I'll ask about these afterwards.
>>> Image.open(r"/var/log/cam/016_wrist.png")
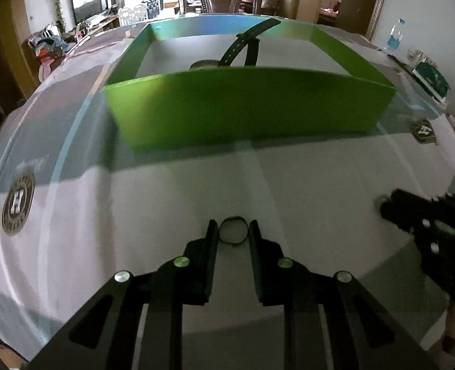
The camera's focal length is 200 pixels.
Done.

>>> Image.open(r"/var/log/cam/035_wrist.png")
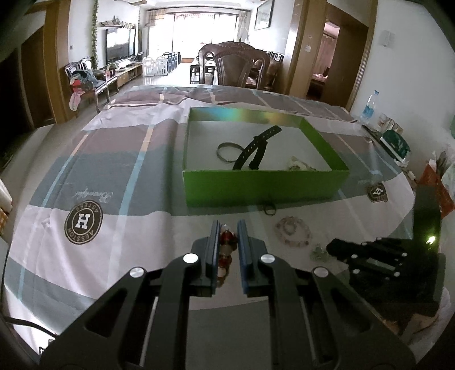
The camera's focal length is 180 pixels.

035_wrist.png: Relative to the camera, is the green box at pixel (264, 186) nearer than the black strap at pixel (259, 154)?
Yes.
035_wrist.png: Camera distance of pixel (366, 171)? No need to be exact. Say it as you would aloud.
Three hundred ninety-nine millimetres.
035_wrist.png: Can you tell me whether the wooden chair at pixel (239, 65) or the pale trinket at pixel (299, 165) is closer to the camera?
The pale trinket.
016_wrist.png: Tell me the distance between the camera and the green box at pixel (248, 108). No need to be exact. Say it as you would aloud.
One hundred forty millimetres.
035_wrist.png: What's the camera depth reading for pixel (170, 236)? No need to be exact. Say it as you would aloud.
Two hundred fifteen millimetres.
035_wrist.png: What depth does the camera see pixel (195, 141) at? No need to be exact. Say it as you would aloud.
Three hundred sixty-six millimetres.
